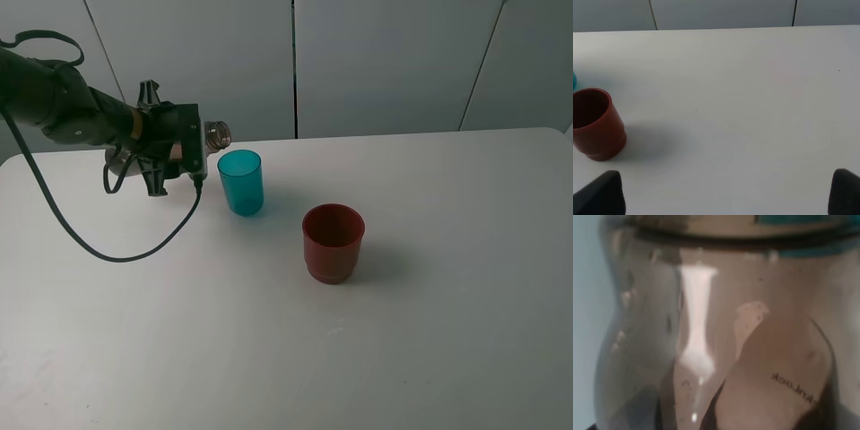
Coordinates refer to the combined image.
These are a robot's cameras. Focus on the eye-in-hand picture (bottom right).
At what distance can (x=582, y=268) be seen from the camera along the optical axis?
13.45 inches

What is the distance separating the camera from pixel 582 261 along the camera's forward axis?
34.0 cm

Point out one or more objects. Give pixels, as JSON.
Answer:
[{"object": "clear brownish bottle", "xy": [707, 341]}]

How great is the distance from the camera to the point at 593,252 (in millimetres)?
345
